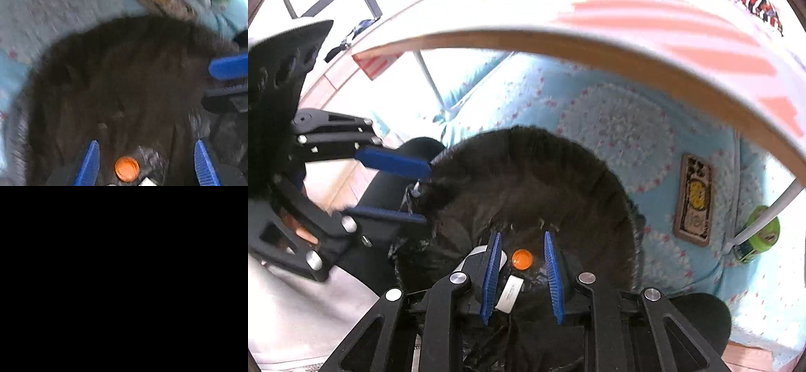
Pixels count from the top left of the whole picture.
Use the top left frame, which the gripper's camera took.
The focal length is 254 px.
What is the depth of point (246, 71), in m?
0.16
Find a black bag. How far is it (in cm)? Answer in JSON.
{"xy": [125, 89], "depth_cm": 28.3}
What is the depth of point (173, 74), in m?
0.27
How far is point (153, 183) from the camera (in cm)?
31.9
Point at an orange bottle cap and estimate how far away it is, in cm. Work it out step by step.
Position in the image: (127, 169)
Opposite edges: (113, 169), (140, 169)
Size in pixels = 140 − 113 = 27 px
Actual size ≈ 3.4 cm
Depth = focal length × actual size / size in pixels = 254 × 3.4 / 27 = 32.0 cm
